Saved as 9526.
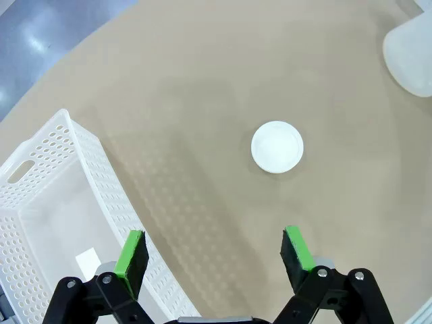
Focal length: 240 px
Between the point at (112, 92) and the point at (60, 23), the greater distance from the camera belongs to the point at (60, 23).
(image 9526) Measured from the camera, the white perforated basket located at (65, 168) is 26.8 centimeters away.
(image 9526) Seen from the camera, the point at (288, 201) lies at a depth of 24.4 centimeters.
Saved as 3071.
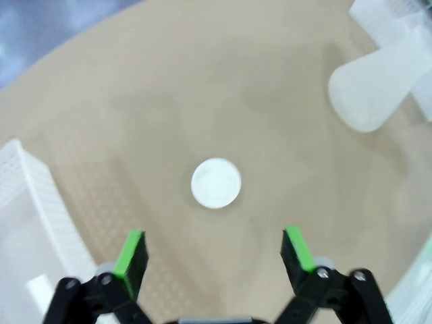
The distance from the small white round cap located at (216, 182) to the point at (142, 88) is 14.7 centimeters.
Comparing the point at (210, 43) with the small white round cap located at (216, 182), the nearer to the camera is the small white round cap located at (216, 182).
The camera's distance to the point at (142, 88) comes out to 28.2 centimeters.
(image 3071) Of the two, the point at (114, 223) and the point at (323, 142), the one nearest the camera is the point at (114, 223).
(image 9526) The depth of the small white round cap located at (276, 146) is 24.2 centimeters.
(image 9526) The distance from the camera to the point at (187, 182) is 25.6 centimeters.
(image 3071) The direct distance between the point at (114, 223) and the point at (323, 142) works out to 27.5 centimeters.
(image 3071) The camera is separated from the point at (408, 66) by 18.8 centimeters.
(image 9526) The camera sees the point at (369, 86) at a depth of 24.8 centimeters.
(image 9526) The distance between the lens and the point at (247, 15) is 27.5 centimeters.
